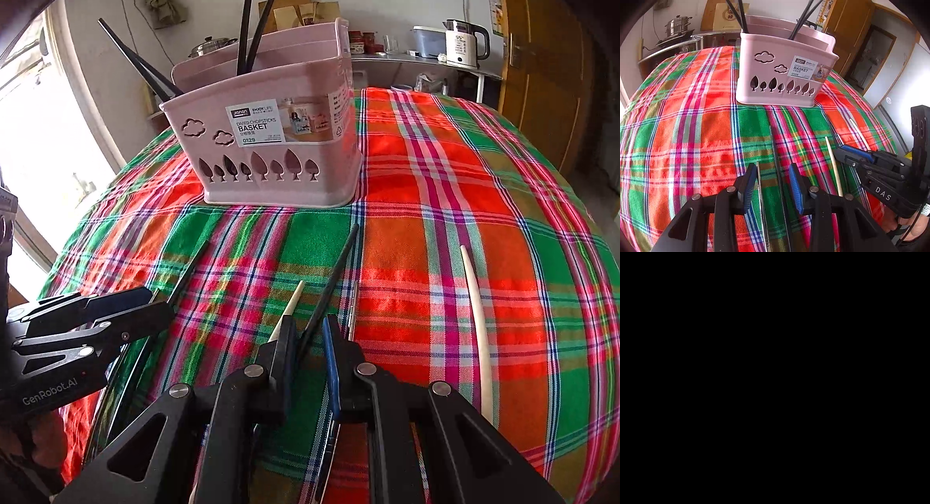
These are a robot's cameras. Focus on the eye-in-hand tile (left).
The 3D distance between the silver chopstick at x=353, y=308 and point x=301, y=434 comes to 3 inches.
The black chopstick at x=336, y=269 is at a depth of 6 inches.
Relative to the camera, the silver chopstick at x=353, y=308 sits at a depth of 5 inches.
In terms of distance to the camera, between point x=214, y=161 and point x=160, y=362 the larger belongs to point x=214, y=161.
